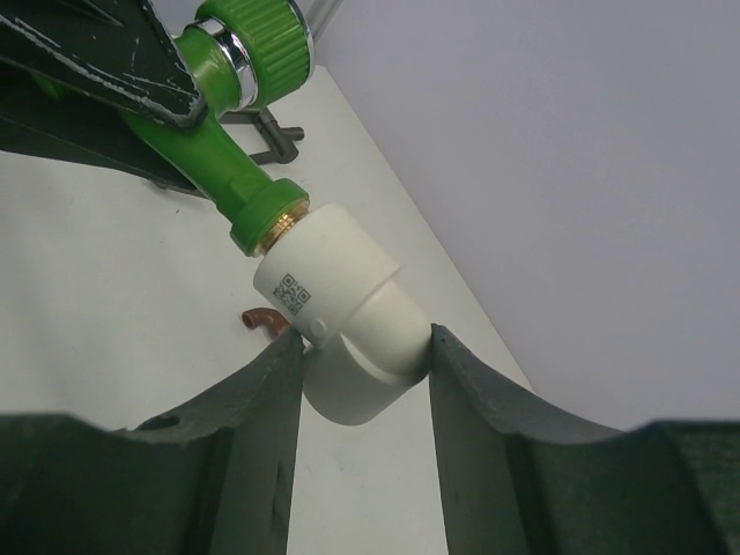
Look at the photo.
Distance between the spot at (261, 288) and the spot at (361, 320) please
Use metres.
approx. 0.031 metres

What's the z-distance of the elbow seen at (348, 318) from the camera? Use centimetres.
approx. 12.8 centimetres

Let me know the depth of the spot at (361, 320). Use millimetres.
approx. 129 millimetres

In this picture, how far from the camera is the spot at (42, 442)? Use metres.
approx. 0.034 metres

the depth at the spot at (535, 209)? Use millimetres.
approx. 663 millimetres

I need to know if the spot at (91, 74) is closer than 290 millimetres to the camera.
yes

